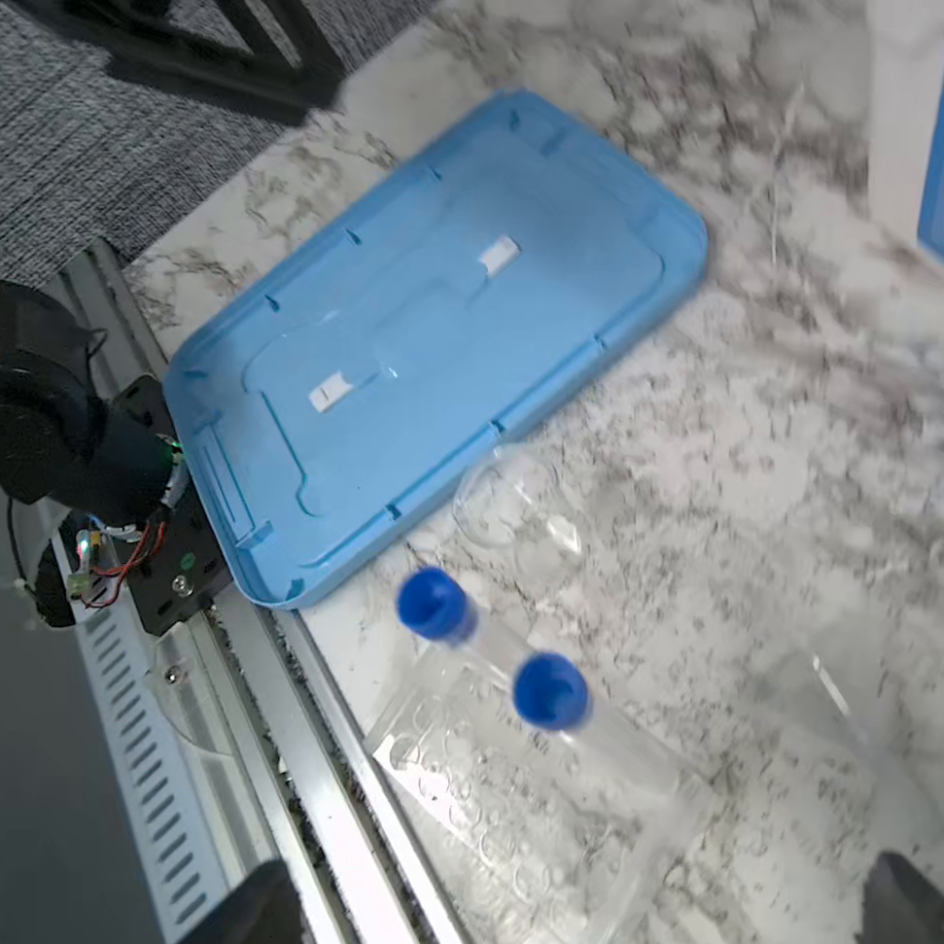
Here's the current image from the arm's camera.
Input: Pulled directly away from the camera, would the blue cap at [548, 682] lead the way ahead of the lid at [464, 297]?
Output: no
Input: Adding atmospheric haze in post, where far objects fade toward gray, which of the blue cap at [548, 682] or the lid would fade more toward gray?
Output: the lid
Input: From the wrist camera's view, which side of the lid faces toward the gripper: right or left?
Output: right
